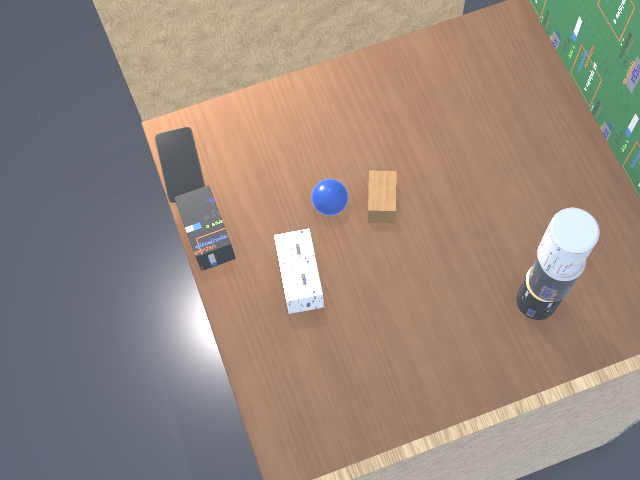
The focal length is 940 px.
Q: Give me the depth of the block at (x=382, y=196).
A: 1.75 m
Q: Camera-to-point at (x=97, y=35) range?
A: 3.04 m
Q: Estimate the true distance between the point at (x=521, y=296) and the phone at (x=179, y=162).
A: 0.70 m
Q: what is distance of the phone at (x=179, y=162) to the camera
A: 1.84 m
